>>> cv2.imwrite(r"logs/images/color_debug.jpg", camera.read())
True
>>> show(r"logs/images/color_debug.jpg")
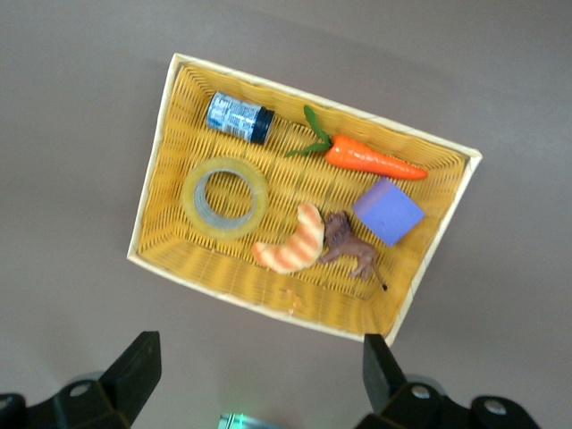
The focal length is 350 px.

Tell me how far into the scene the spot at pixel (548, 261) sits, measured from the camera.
Approximately 0.509m

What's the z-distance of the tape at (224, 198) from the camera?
Approximately 0.506m

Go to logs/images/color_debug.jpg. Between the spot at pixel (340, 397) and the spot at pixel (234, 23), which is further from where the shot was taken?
The spot at pixel (340, 397)

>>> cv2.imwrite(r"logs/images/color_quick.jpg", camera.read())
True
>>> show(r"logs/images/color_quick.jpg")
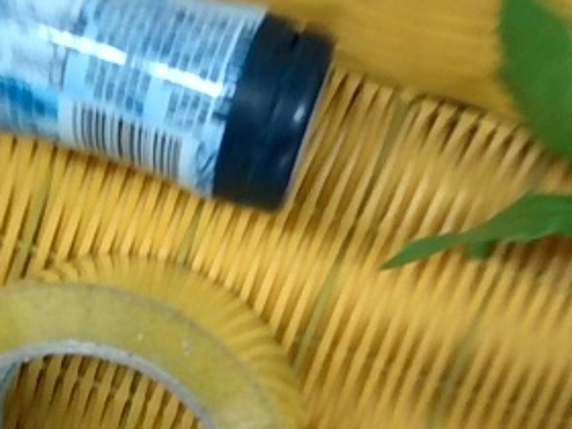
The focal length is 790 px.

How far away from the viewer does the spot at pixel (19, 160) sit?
Approximately 0.235m

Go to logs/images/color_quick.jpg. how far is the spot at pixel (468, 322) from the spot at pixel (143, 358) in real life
Approximately 0.098m

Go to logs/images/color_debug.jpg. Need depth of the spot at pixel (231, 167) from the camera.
Approximately 0.444m

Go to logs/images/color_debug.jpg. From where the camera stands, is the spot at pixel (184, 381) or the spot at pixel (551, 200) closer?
The spot at pixel (551, 200)

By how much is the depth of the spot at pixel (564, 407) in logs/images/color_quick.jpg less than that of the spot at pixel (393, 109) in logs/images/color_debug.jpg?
0.238m

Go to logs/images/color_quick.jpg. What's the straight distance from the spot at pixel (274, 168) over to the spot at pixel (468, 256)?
Approximately 0.073m

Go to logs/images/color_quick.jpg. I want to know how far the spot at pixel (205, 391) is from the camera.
Approximately 0.188m

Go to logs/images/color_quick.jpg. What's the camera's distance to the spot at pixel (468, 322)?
Approximately 0.231m

